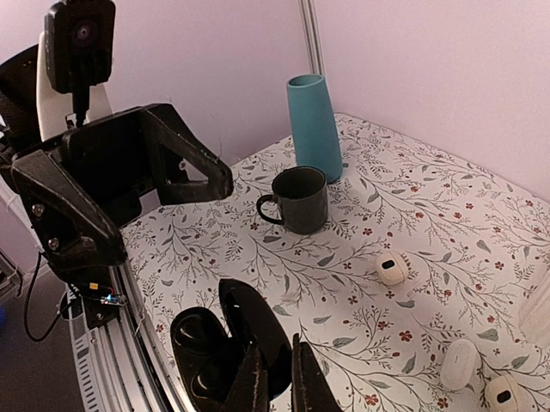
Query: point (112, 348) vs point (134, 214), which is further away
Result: point (112, 348)
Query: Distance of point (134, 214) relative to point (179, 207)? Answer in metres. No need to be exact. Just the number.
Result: 0.49
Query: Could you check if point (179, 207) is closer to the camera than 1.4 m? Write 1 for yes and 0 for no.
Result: 1
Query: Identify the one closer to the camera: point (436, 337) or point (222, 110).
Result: point (436, 337)
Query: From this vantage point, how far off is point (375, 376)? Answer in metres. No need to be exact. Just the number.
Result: 0.30
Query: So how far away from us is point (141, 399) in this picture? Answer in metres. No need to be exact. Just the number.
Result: 0.32
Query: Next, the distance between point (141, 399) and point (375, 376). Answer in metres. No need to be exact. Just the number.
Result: 0.32
